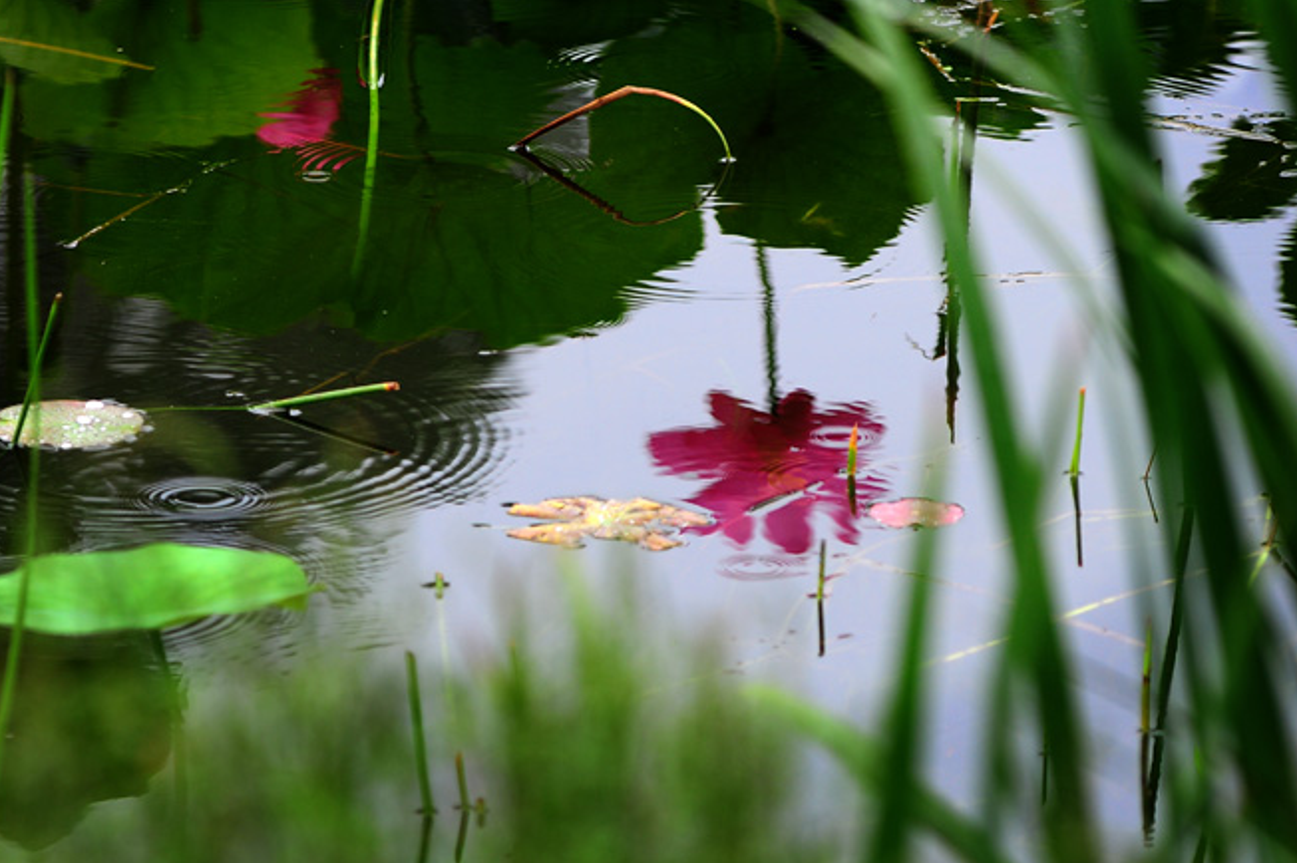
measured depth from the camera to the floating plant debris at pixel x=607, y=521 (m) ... 1.9
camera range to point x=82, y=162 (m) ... 2.6
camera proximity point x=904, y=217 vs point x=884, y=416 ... point x=884, y=416
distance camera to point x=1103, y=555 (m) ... 1.9
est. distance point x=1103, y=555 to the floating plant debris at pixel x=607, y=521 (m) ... 0.4
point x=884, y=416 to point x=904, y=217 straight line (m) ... 0.4
